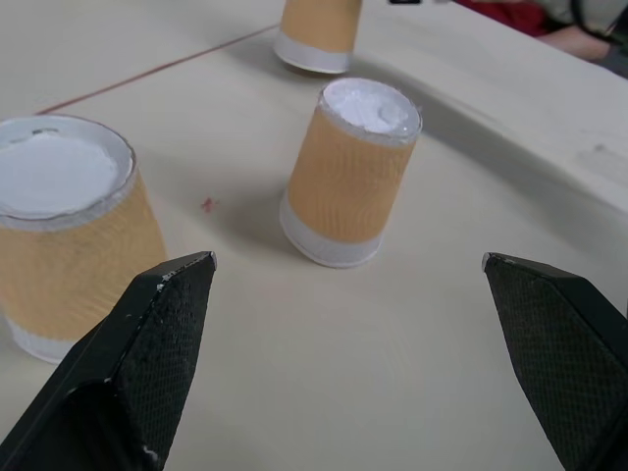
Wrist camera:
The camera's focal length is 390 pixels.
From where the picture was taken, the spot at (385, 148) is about 18.4 cm away.
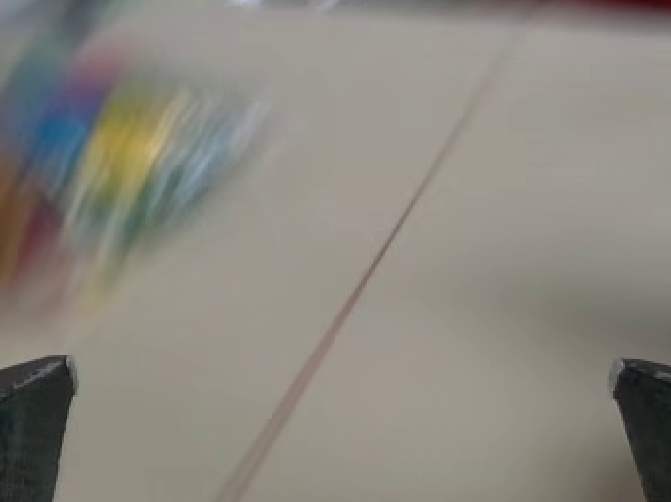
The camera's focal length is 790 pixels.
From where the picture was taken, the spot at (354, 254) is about 45.5 cm away.
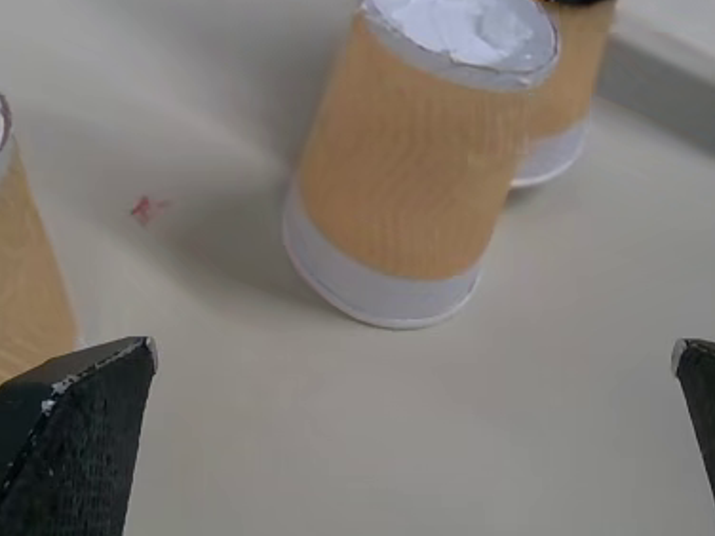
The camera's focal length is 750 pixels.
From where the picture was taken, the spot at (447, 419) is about 21.1 cm away.
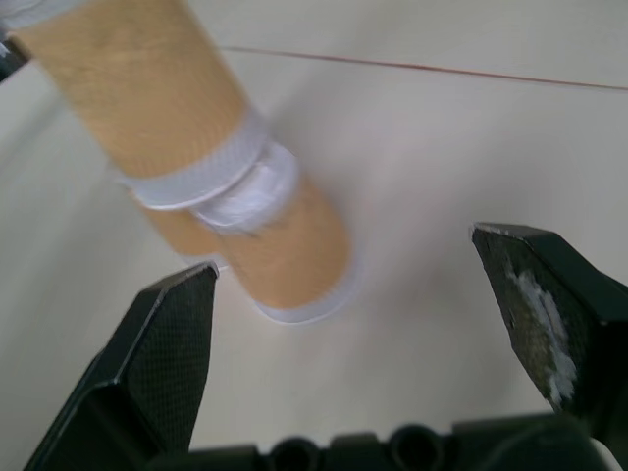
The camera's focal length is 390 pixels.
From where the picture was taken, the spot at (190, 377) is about 7.9 cm away.
